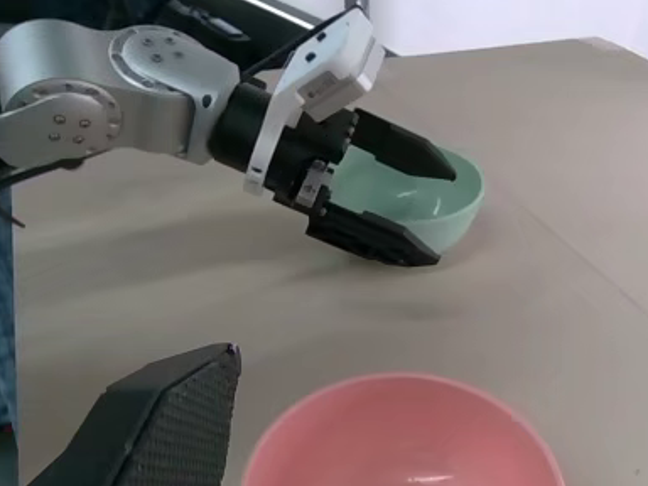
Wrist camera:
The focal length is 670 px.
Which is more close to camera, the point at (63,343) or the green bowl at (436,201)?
Looks like the point at (63,343).

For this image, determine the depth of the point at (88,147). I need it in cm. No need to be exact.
It's about 37 centimeters away.

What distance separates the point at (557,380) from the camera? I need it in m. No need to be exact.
Around 0.38 meters.

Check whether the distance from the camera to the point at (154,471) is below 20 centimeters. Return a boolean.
true

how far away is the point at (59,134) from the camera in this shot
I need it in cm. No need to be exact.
Roughly 36 centimeters from the viewpoint.

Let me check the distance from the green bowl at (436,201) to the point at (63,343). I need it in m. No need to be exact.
Straight line: 0.27 meters.

